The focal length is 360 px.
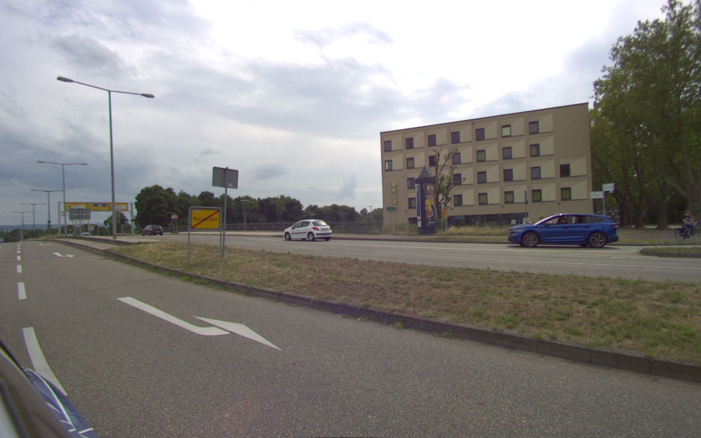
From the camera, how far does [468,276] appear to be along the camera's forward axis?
7098 millimetres

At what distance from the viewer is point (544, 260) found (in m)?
10.9

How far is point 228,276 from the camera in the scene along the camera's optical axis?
9082 millimetres

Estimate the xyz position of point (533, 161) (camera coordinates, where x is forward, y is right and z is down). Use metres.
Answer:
(45.06, 23.28, -6.74)

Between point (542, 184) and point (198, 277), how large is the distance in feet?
149

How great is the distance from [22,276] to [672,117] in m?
47.8

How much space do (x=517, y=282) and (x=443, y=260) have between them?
4.93 meters

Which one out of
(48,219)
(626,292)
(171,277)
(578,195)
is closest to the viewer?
(626,292)

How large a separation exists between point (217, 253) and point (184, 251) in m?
2.46

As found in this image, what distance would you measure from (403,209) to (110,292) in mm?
45604

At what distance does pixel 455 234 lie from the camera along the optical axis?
27866 mm

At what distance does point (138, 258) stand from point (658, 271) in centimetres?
1602

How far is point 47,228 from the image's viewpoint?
7710cm

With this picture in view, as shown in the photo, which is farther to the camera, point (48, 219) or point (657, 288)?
point (48, 219)

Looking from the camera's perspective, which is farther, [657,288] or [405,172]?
[405,172]

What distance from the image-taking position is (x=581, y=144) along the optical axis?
4300 centimetres

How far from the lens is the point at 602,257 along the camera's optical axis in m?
12.1

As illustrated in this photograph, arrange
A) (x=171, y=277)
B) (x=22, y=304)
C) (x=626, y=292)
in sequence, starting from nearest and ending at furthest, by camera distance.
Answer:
(x=626, y=292)
(x=22, y=304)
(x=171, y=277)

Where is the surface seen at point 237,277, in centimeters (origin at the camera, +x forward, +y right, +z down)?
(874, -259, 140)

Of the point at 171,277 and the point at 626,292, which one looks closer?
the point at 626,292

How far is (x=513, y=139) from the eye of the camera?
45.9 m

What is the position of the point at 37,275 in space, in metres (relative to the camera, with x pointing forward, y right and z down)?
(11.20, -9.47, 1.73)

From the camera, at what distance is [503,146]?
1828 inches
